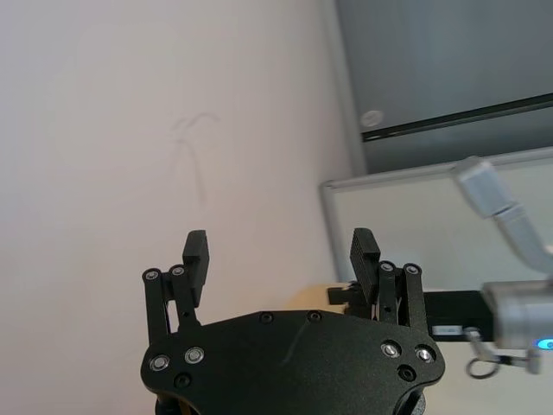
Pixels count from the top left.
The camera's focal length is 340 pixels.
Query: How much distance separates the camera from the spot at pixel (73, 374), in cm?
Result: 37.1 cm
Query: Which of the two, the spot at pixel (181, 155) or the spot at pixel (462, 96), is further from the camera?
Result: the spot at pixel (462, 96)
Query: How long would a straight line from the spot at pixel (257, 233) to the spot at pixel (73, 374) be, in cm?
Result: 39.4 cm
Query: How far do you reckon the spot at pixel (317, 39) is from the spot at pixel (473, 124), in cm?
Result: 55.7 cm
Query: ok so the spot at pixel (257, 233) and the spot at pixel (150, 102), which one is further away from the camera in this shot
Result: the spot at pixel (257, 233)
